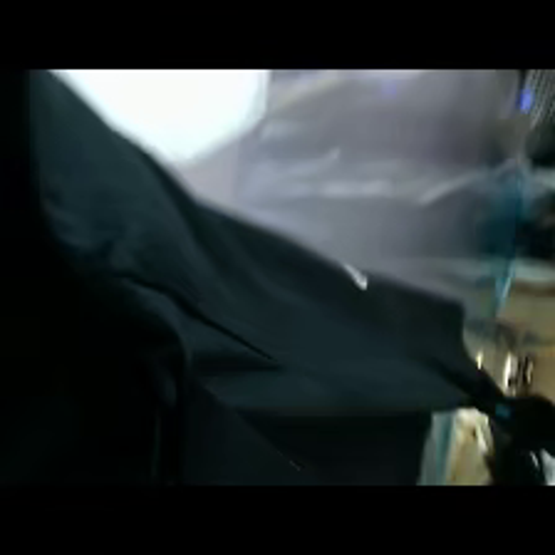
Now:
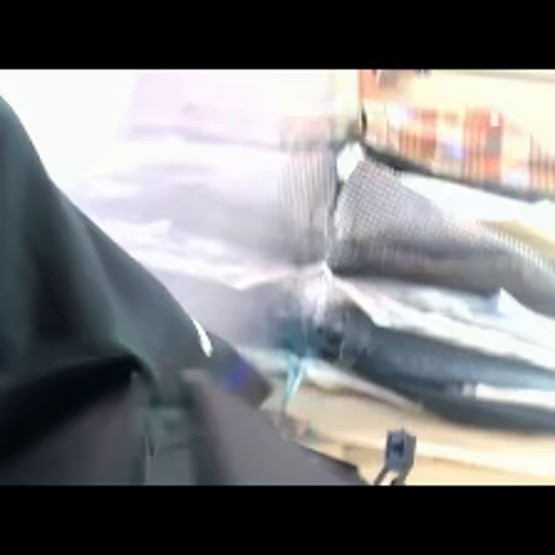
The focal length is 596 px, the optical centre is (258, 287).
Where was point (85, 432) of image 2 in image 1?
on the gripper
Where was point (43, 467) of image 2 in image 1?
on the gripper
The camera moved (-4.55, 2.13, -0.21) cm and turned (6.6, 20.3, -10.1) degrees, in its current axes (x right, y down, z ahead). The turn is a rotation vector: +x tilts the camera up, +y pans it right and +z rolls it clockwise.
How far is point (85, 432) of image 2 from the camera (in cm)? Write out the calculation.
Match in image 1: it moves with the camera, so can't triangulate
Estimated depth ≈ 11.8 cm
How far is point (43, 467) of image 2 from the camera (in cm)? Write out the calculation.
Match in image 1: it moves with the camera, so can't triangulate
Estimated depth ≈ 10.3 cm
